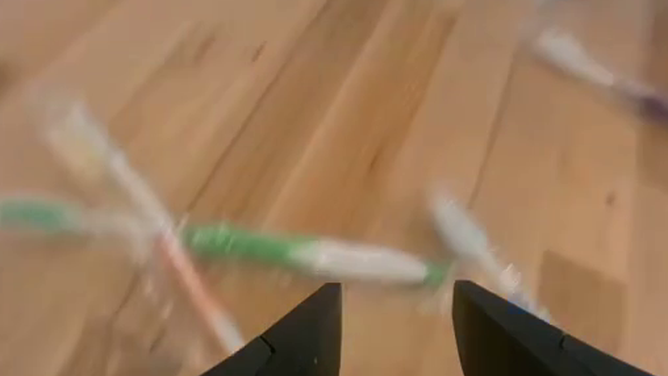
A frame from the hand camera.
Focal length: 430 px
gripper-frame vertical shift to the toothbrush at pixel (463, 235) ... down by 21 mm
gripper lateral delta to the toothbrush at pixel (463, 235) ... right by 37 mm
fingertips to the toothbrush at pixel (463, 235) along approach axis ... 89 mm
